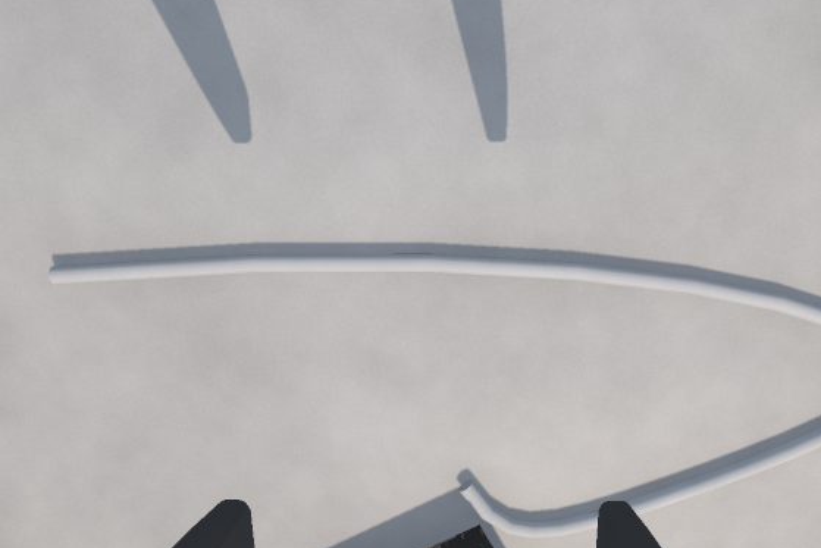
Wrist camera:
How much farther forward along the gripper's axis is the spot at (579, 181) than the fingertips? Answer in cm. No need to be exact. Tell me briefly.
About 11 centimeters along the axis.
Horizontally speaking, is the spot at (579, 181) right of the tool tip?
Yes
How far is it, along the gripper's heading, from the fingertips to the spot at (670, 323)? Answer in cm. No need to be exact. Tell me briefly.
11 centimeters ahead.
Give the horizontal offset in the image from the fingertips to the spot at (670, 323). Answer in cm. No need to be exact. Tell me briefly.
Just about 8 centimeters to the right.
